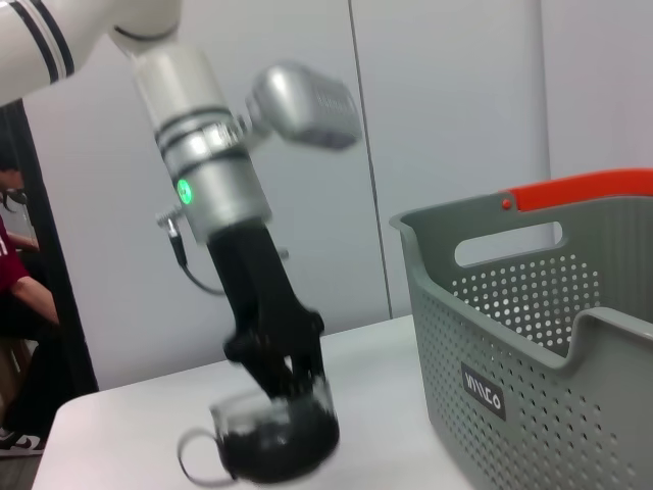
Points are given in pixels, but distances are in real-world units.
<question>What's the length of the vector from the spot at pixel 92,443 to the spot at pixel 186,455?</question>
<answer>115 mm.</answer>
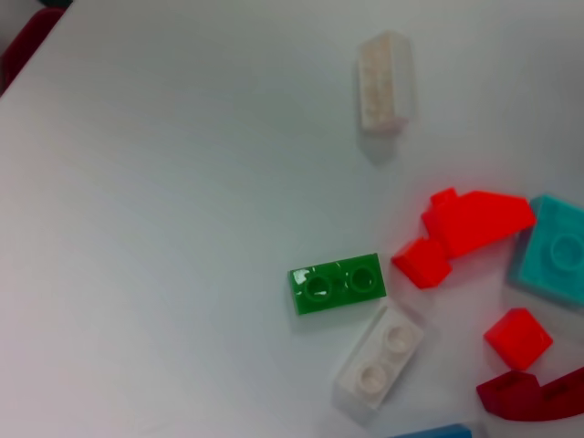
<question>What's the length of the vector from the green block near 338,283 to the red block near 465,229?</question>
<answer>47 mm.</answer>
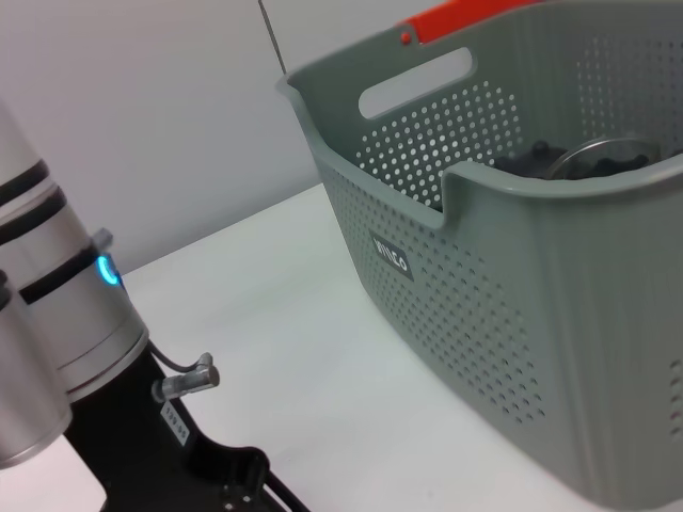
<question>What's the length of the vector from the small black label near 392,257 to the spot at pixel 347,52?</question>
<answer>204 mm.</answer>
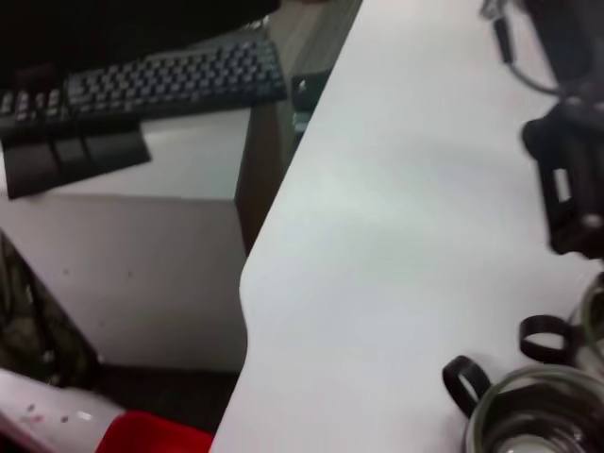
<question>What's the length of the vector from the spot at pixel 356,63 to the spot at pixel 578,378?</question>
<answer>306 mm.</answer>
